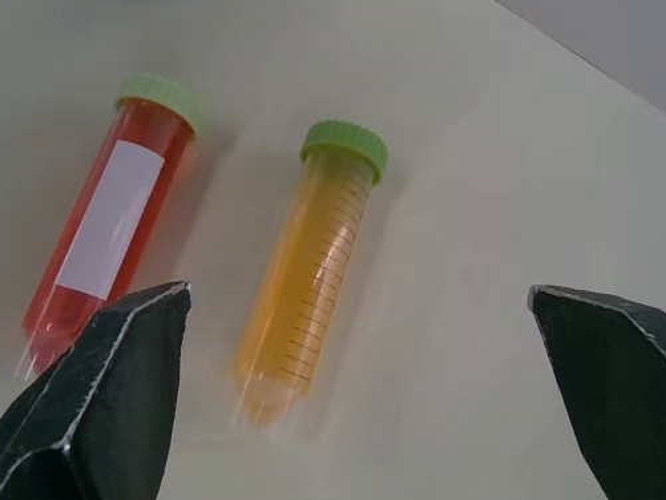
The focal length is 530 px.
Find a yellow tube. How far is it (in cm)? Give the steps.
Pixel: (311, 269)
Edge pixels: (260, 423), (354, 123)
Apparent size = √((354 - 260)² + (423 - 123)²) = 314 px
Physical size ≈ 11.4 cm
Depth = focal length × physical size / apparent size = 530 × 11.4 / 314 = 19.2 cm
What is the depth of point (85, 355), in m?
0.067
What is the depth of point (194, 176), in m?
0.218
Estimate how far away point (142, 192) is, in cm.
18.5
